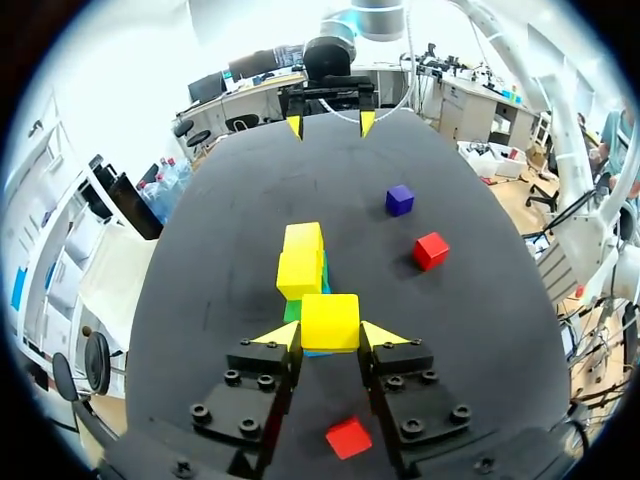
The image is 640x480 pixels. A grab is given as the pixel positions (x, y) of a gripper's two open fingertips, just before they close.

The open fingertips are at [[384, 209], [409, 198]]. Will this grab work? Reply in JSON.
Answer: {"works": true}

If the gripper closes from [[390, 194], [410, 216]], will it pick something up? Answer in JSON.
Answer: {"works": true}

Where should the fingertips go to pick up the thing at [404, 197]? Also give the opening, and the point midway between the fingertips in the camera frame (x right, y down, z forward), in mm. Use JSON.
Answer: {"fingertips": [[384, 215], [417, 200]], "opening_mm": 65, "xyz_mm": [107, -55, 298]}

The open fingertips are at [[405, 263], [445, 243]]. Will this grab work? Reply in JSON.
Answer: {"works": true}

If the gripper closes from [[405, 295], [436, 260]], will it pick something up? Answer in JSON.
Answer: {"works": false, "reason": "finger_hits_object"}

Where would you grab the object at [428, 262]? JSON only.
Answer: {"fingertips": [[418, 237], [436, 276]]}

